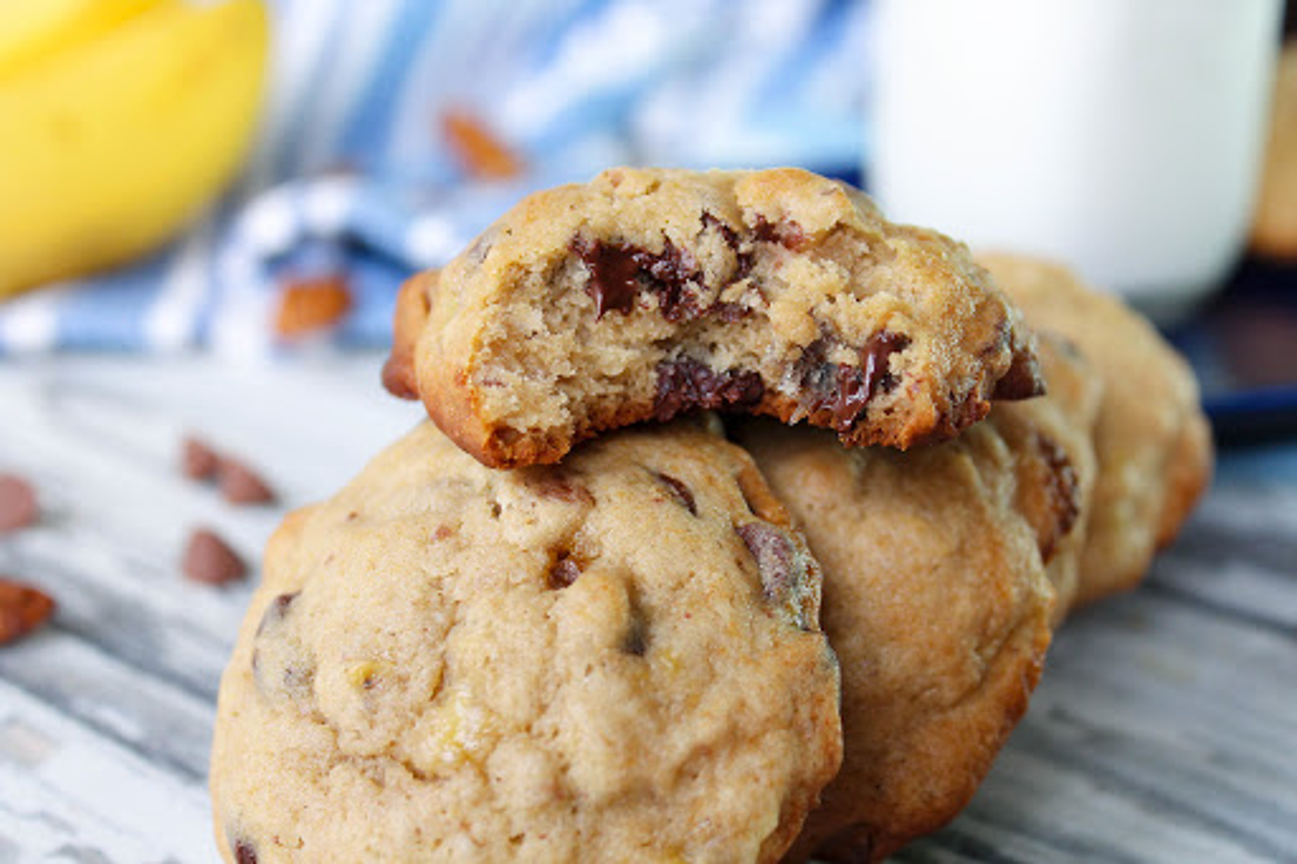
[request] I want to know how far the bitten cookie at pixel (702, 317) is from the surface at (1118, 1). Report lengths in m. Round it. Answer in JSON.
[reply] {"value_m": 0.13}
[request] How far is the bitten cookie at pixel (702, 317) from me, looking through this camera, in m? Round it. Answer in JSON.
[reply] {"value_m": 0.21}
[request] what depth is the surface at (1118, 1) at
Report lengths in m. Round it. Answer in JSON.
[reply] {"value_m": 0.31}
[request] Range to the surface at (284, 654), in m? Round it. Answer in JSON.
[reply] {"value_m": 0.20}
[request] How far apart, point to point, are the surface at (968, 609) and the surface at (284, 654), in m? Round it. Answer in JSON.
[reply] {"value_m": 0.07}
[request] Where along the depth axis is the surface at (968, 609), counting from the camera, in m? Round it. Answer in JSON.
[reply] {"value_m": 0.21}
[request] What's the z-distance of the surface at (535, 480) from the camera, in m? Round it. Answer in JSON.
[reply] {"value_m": 0.21}
